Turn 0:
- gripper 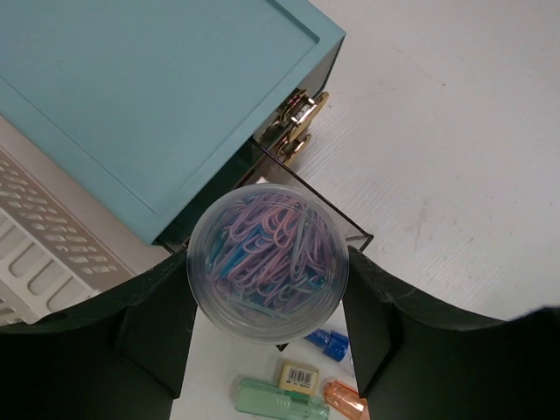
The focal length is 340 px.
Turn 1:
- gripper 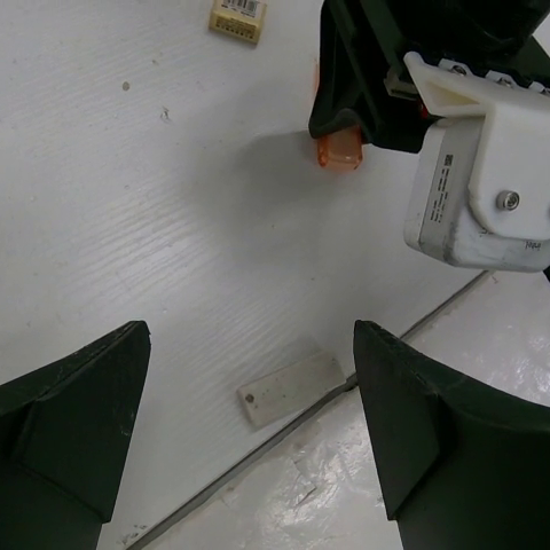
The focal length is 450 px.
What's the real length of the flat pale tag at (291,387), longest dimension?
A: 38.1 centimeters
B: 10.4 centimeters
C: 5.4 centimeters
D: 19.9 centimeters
C: 5.4 centimeters
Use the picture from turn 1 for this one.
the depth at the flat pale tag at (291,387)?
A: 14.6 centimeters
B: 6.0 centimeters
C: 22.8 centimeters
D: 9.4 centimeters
C: 22.8 centimeters
